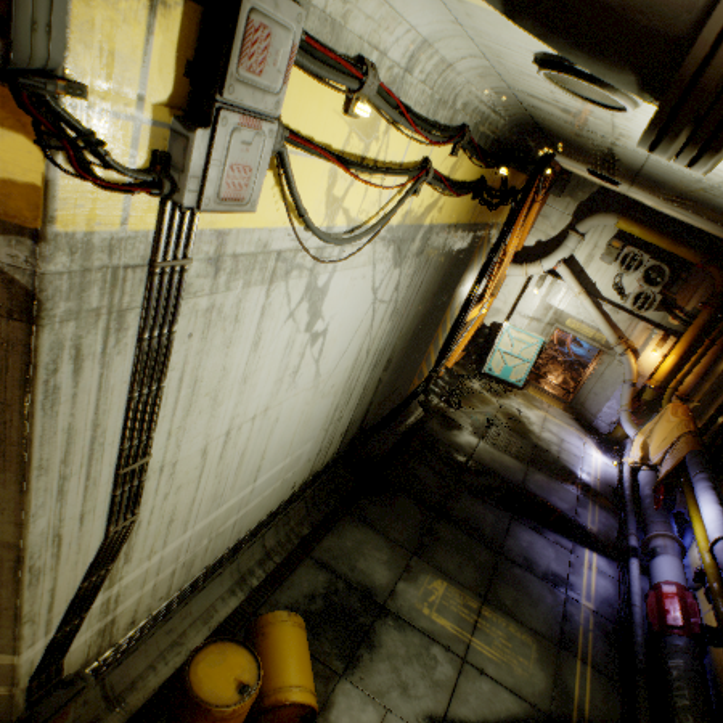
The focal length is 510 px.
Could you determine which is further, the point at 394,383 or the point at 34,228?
the point at 394,383

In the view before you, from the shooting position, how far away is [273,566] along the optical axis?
25.9 feet

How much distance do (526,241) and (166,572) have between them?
1665 centimetres

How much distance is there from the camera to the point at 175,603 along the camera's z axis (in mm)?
5967

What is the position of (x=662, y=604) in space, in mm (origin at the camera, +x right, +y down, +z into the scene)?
(6041, 4882, 9572)

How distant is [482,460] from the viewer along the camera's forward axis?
13.4 m

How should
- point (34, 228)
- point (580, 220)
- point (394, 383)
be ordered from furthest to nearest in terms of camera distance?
point (580, 220)
point (394, 383)
point (34, 228)

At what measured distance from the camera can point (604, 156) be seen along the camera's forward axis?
8.61 metres

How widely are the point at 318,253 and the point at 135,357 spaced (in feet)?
7.03

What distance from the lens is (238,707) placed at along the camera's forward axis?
187 inches

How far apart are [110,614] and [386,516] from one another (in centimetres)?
600

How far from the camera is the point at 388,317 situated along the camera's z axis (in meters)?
8.03

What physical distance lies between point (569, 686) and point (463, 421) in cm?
805

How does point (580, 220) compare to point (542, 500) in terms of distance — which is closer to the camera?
point (542, 500)

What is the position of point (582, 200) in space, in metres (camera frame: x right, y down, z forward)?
(7.37, -5.25, 17.52)

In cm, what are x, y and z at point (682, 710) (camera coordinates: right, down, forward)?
(502, 547, 728)

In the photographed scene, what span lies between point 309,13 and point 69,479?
3.28 meters

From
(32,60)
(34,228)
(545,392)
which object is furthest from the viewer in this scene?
(545,392)

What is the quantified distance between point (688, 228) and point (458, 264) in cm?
1041

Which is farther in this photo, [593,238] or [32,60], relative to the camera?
[593,238]

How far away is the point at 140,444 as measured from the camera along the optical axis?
3.85 metres

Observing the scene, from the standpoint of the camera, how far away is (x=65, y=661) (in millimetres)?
4414

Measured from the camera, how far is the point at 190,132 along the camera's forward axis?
9.13ft
